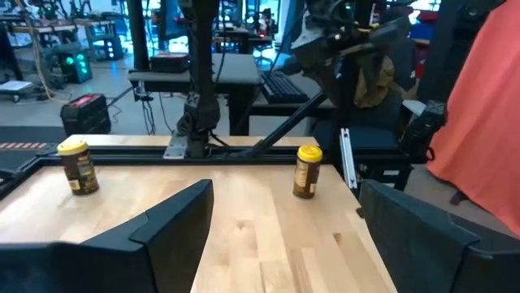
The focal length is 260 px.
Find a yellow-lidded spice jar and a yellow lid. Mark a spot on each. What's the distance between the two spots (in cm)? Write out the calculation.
Yellow-lidded spice jar: at (73, 150), depth ≈ 49.7 cm
Yellow lid: at (309, 151), depth ≈ 53.8 cm
Offset in the image plane ≈ 45.7 cm
Depth offset = 53.8 - 49.7 = 4.1 cm
Straight-line distance = sqrt(offset in the image plane^2 + depth offset^2) = sqrt(45.7^2 + 4.1^2) = 45.9 cm
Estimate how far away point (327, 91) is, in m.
0.423
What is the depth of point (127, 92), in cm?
382.1
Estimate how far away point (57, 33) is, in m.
4.082
